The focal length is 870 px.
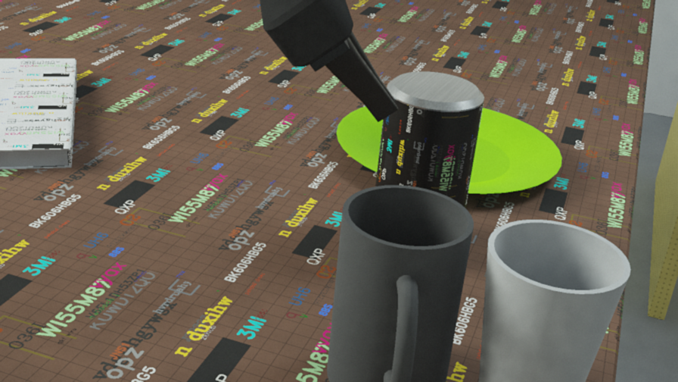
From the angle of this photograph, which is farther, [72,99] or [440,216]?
[72,99]

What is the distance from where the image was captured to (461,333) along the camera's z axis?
0.55 metres

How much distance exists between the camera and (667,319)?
2.23 metres

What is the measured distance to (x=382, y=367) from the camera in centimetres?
45.8

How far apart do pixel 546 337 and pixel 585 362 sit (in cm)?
3.1

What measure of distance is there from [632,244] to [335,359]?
2.26 metres

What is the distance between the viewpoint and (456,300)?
0.46 meters

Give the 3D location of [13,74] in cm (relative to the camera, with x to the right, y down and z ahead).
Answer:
(-31.0, -11.0, 82.5)

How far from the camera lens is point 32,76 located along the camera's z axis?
0.83 meters

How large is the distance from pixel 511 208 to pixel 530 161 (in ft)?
0.25

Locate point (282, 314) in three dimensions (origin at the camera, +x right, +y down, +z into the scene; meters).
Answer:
(-0.035, 0.078, 0.546)

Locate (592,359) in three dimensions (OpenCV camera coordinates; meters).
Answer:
(0.128, 0.085, 0.440)

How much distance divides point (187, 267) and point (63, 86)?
1.018 feet

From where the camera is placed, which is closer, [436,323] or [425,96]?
[436,323]

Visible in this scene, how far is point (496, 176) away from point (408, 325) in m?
0.36

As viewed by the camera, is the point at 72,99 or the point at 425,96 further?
the point at 72,99

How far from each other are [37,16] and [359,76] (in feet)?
2.20

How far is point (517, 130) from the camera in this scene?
816 mm

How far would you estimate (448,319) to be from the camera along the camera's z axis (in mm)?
457

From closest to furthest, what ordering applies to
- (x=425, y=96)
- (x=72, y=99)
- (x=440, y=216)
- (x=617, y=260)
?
(x=617, y=260) → (x=440, y=216) → (x=425, y=96) → (x=72, y=99)

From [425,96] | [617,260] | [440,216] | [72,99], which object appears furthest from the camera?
[72,99]

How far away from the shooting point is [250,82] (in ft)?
2.98

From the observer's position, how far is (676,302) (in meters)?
2.30
